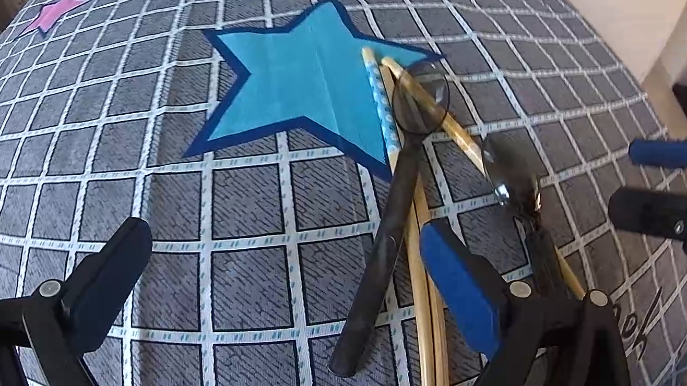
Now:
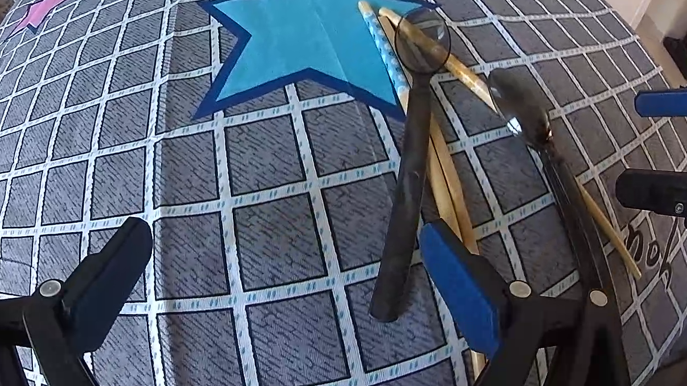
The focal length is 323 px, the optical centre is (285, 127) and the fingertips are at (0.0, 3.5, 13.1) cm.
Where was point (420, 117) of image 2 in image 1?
[406, 179]
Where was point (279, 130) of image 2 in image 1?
[265, 179]
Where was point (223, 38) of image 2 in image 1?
[222, 73]
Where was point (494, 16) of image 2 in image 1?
[499, 71]
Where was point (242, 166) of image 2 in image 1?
[225, 211]
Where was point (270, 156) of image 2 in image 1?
[253, 204]
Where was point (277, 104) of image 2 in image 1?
[267, 152]
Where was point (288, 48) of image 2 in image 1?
[286, 92]
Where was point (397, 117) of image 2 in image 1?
[383, 177]
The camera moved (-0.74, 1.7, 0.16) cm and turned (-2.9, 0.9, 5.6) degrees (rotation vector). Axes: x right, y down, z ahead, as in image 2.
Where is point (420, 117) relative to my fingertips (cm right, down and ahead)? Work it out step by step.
Same point in image 1: (406, 179)
Lens distortion: too large to triangulate
Depth by eye ≈ 14.2 cm
Right of the camera ≈ 6.3 cm
Down from the camera ≈ -0.5 cm
From the fingertips = (right, down, depth) - fingertips = (6.3, -0.5, 14.2) - (0.0, 3.5, 13.1) = (6.3, -4.0, 1.1) cm
Between the fingers? no
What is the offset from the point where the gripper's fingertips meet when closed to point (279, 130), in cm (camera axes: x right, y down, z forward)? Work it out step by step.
Same point in image 1: (265, 179)
Lens distortion: small
With the camera's turn undone = (265, 179) rotated by (2.9, -0.9, -5.6) degrees = (264, 164)
Parallax in y = 164 - 130 = 34 px
Pixels from centre = 164 - 127 = 37 px
Depth = (focal length · move down - pixels from centre · move ahead) / parallax = (323 · 1.7 - 37 · 0.16) / 34 = (549.1 - 5.92) / 34 = 543.18 / 34 = 16.0 cm
Right of the camera = (x - centre x) · depth / focal length = (279 - 285) · 16.0 / 323 = -0.3 cm
Down from the camera = (y - centre y) · depth / focal length = (130 - 127) · 16.0 / 323 = 0.1 cm
From the fingertips = (right, down, depth) - fingertips = (-0.3, 0.1, 16.0) - (0.0, 3.5, 13.1) = (-0.3, -3.4, 2.9) cm
Between the fingers? no
